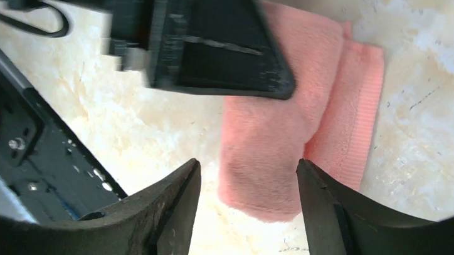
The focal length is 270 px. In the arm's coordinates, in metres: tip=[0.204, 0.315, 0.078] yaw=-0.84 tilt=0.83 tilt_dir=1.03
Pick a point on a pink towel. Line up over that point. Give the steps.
Pink towel: pixel (269, 126)
Spot straight below the gripper: (262, 156)
Offset right in the image ≈ 0.005 m
Offset up in the image ≈ 0.019 m
Image right, in the arm's axes = (cos(yaw), sin(yaw)) = (cos(-0.84), sin(-0.84)) = (0.667, -0.745)
Image up, in the arm's axes = (-sin(yaw), cos(yaw)) = (0.745, 0.667)
Move = offset right * image right + offset up * image up = 0.005 * (0.667, -0.745) + 0.019 * (0.745, 0.667) = (0.017, 0.009) m
Target = tip + move = (0.204, 0.315) + (0.017, 0.009) = (0.221, 0.324) m
Length of the move = sqrt(0.017^2 + 0.009^2) = 0.019 m
Already lined up (within 0.02 m)? 0.019 < 0.02, so yes
